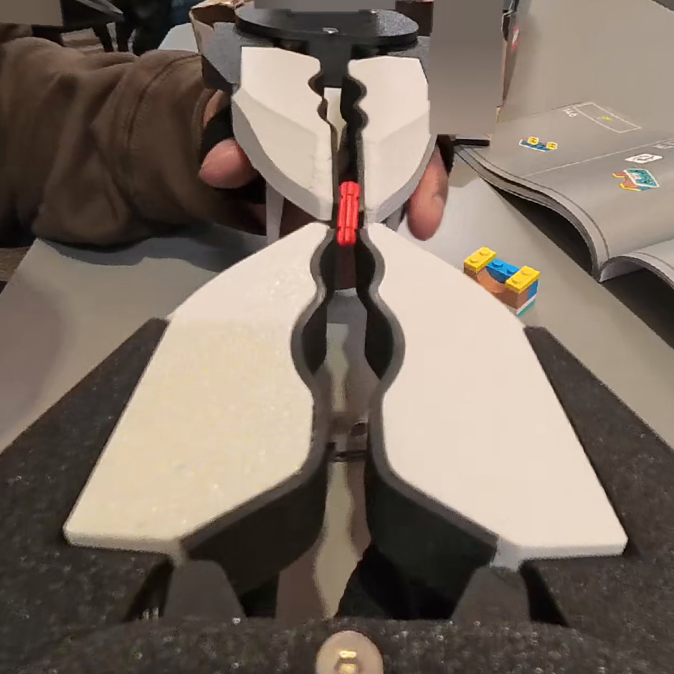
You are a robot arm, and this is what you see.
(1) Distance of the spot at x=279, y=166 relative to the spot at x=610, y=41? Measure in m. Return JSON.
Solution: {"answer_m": 0.524}
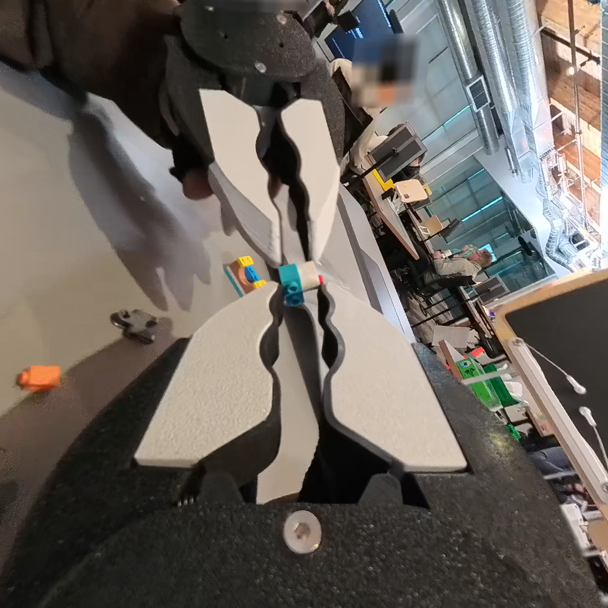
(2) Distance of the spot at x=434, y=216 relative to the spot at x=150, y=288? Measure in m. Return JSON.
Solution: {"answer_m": 5.124}
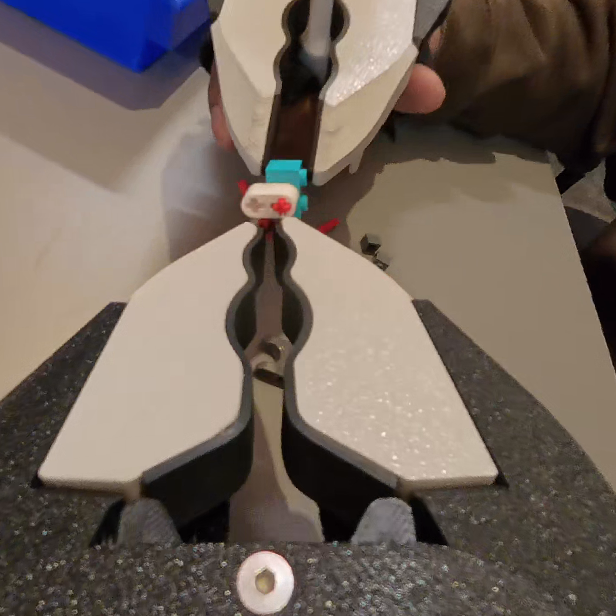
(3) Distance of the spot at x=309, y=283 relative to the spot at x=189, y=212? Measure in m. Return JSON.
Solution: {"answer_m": 0.137}
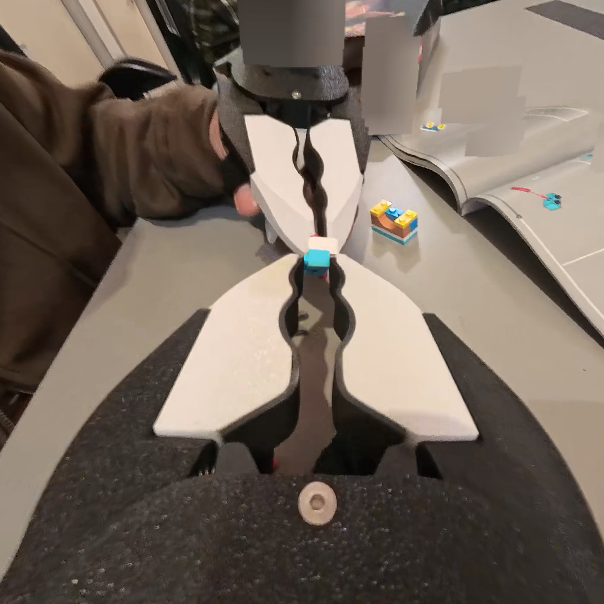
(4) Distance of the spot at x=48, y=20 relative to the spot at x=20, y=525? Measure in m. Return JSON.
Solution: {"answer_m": 3.265}
